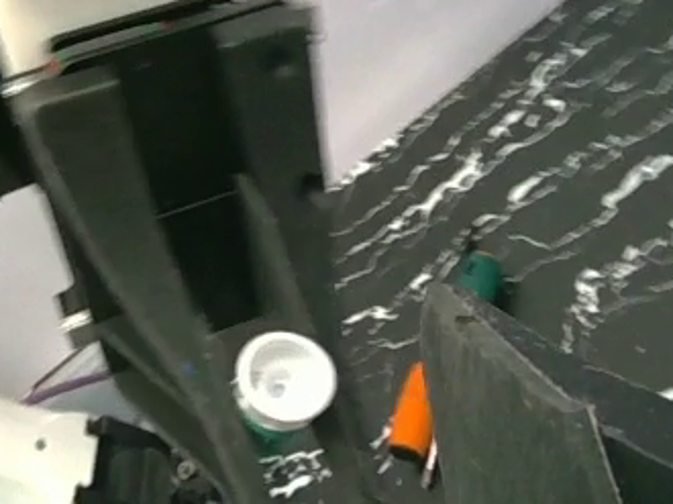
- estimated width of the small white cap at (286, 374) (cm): 2.2
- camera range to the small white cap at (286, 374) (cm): 19.4
